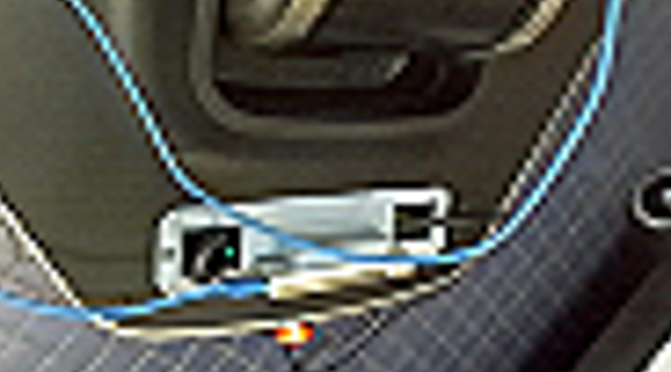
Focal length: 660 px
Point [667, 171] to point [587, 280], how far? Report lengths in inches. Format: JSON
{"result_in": 10}
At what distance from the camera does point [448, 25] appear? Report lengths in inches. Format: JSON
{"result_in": 13}
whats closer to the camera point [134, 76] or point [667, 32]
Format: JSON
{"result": "point [134, 76]"}
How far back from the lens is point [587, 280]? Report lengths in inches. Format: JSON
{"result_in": 50}
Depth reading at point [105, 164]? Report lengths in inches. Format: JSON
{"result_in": 13}
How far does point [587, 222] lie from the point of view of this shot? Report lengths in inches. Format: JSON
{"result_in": 47}
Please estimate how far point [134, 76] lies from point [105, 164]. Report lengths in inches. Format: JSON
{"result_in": 2}
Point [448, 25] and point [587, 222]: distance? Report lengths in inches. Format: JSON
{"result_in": 38}
